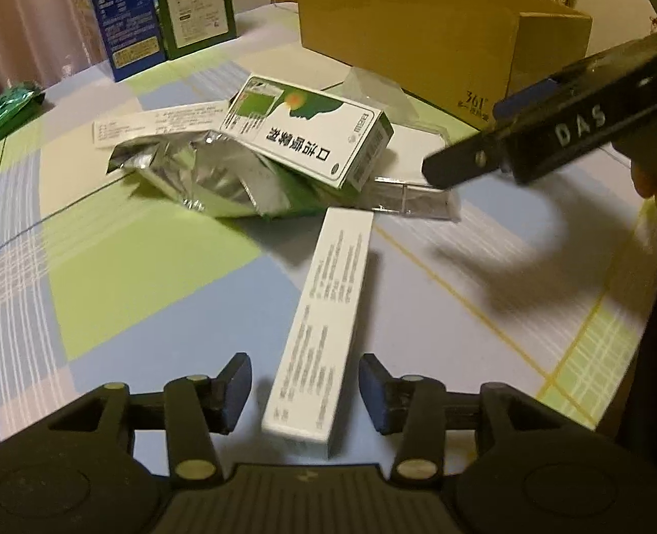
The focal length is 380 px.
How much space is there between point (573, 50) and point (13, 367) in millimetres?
602

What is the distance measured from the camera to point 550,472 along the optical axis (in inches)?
2.08

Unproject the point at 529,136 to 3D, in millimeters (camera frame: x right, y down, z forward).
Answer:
(66, -43, 107)

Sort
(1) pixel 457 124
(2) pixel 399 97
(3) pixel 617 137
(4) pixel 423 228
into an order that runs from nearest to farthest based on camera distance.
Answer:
(3) pixel 617 137
(4) pixel 423 228
(1) pixel 457 124
(2) pixel 399 97

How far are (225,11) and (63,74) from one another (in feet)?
3.49

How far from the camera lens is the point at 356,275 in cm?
17.6

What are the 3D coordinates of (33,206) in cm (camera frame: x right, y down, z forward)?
(-29.2, -6.1, 29.0)

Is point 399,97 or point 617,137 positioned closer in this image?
point 617,137

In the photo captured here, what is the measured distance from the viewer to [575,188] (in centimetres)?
28.2

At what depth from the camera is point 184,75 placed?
1.484 ft

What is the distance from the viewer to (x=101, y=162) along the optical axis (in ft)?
1.07

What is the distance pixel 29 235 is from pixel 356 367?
0.30 meters

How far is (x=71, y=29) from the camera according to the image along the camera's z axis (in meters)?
0.95

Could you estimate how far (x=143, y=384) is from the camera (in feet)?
0.60

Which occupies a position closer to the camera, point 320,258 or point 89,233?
point 320,258

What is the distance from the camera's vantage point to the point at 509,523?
0.143ft

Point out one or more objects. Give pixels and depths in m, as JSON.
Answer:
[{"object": "long white box", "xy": [325, 321], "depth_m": 0.158}, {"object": "table", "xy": [117, 271], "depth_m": 0.237}]

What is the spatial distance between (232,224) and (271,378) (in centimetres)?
12.1
